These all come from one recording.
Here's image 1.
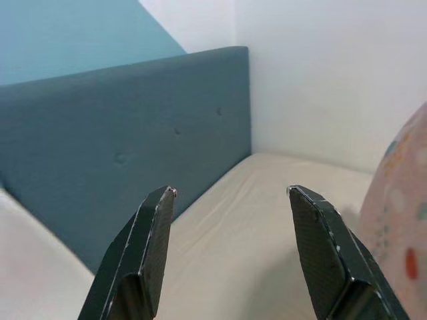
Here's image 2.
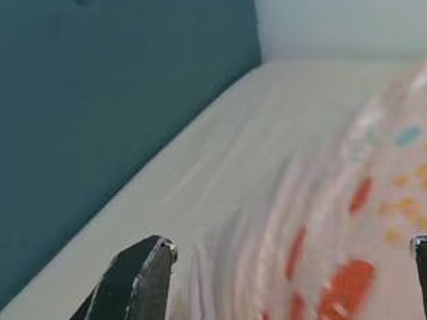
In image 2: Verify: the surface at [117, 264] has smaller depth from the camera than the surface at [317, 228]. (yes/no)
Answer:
Yes
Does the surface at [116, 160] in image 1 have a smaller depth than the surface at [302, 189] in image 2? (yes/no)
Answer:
No
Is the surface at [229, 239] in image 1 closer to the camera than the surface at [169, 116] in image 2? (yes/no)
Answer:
Yes
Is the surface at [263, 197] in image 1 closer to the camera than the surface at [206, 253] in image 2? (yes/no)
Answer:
No
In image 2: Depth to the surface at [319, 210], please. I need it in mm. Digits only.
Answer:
347
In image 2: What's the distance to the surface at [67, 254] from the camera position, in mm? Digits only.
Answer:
724
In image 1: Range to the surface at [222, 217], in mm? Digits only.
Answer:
750
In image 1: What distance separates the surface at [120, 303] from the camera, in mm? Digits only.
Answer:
64
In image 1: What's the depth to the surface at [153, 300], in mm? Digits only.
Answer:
76
